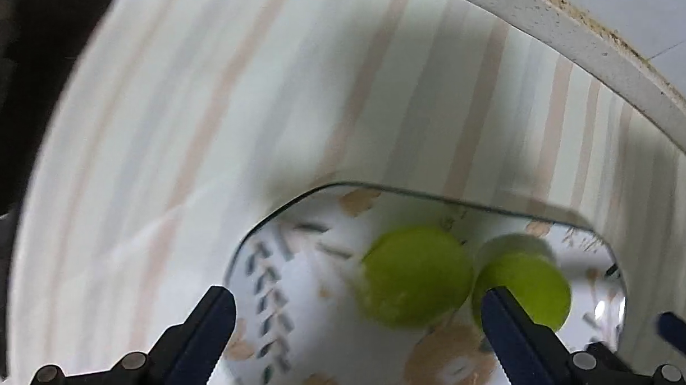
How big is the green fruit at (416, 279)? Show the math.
Physical span ≈ 4.8 cm
Edges: (416, 226), (416, 326)
Apparent span = 326 − 226 = 100 px
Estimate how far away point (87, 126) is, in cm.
19.3
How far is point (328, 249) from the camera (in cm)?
19.5
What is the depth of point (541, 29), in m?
0.221
